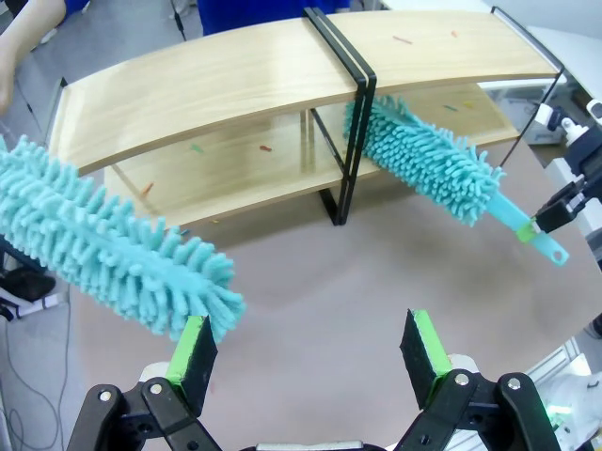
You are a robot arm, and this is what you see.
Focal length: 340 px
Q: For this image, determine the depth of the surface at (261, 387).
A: about 21.5 in
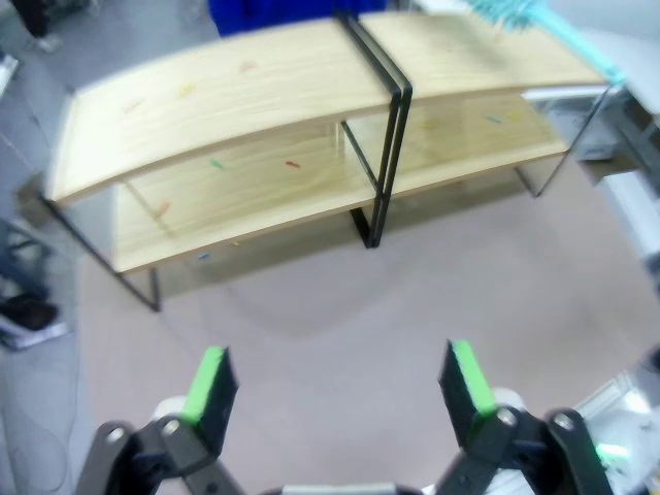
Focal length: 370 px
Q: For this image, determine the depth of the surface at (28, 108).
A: about 80.3 in
